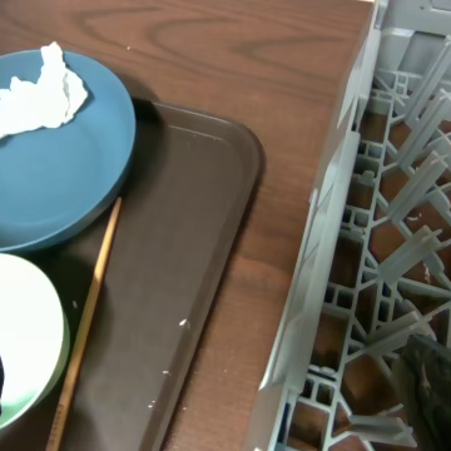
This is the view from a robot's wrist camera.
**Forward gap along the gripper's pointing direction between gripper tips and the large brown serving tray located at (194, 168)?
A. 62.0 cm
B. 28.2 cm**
B. 28.2 cm

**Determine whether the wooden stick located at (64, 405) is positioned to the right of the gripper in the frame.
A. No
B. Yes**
A. No

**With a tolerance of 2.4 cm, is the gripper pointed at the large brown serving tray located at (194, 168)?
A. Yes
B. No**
B. No

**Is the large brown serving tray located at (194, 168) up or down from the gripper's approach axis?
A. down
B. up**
A. down

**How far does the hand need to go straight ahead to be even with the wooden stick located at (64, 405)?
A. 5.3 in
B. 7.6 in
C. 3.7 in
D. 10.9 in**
A. 5.3 in

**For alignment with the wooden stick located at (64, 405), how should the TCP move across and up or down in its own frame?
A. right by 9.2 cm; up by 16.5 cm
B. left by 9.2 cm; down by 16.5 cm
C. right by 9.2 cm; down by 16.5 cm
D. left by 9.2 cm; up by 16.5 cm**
B. left by 9.2 cm; down by 16.5 cm

